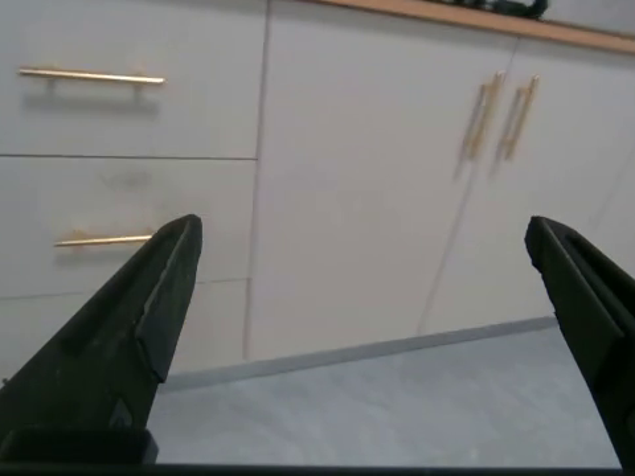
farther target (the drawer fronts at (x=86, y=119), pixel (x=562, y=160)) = Pixel (x=562, y=160)
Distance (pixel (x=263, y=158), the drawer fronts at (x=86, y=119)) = 0.23 m
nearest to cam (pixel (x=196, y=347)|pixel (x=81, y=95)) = Pixel (x=81, y=95)
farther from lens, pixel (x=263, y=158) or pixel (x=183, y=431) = Pixel (x=183, y=431)
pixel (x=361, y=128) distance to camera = 0.66 m
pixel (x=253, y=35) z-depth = 0.53 m
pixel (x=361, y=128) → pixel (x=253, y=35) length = 0.21 m
